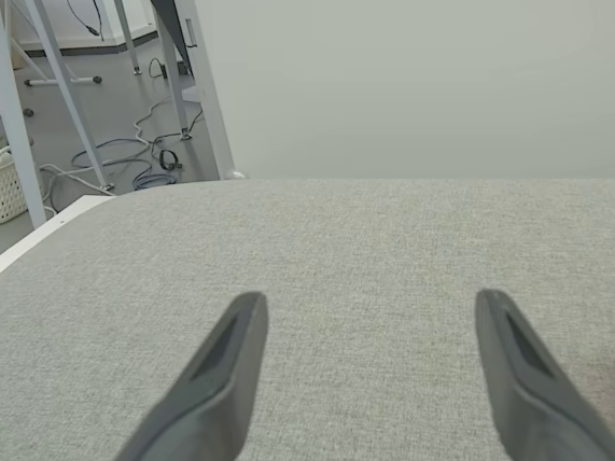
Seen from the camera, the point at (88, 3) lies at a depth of 2512 millimetres.
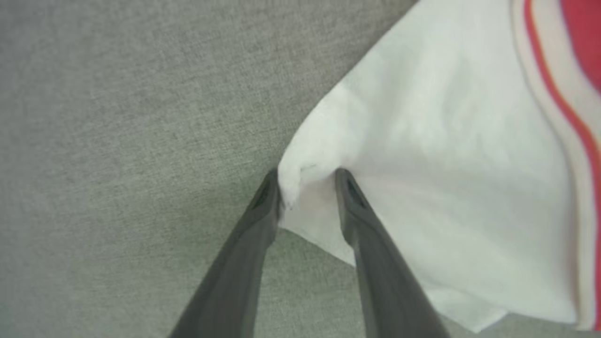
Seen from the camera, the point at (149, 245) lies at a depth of 100 millimetres.
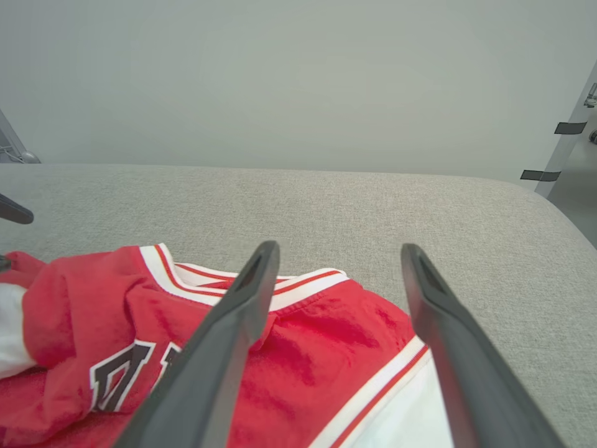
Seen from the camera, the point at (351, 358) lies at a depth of 194 millimetres.
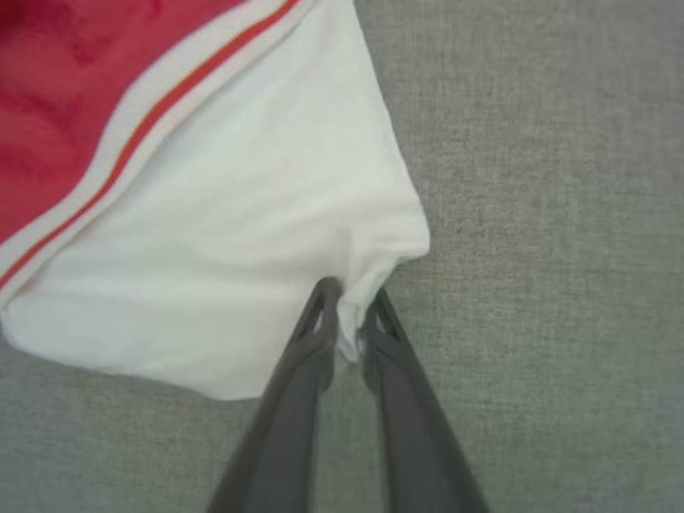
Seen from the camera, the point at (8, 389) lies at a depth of 118 millimetres.
